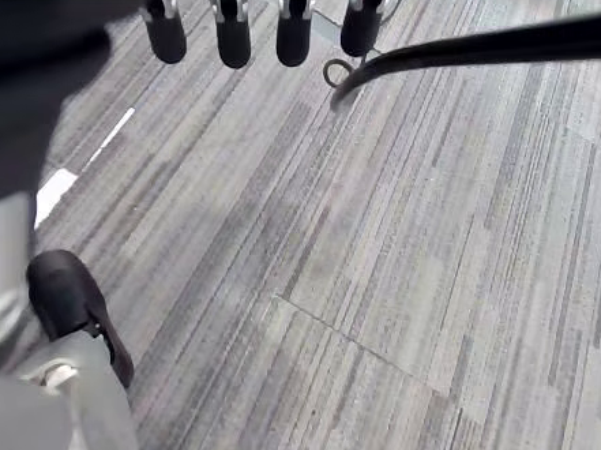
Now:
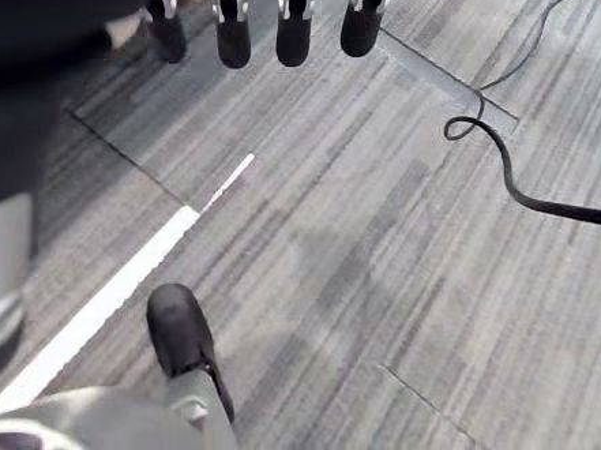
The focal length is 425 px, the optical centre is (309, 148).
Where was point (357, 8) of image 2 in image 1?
on the gripper
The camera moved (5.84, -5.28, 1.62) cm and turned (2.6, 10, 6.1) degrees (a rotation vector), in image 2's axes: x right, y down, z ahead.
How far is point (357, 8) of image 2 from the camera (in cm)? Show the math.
Match in image 1: it moves with the camera, so can't triangulate
Depth by eye ≈ 18.0 cm
